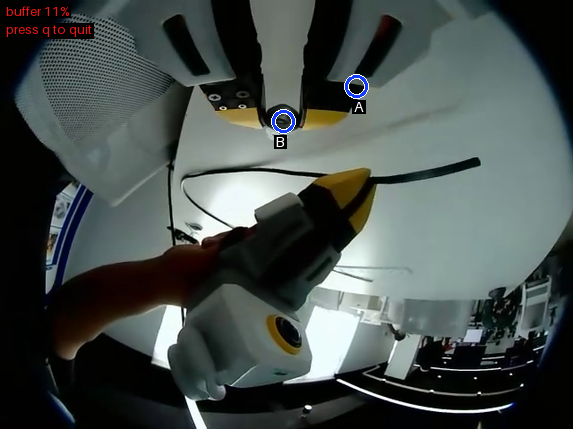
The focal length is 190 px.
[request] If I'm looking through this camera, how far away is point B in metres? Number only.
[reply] 0.113
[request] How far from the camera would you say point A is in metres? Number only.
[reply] 0.060
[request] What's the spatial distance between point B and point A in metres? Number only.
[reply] 0.061
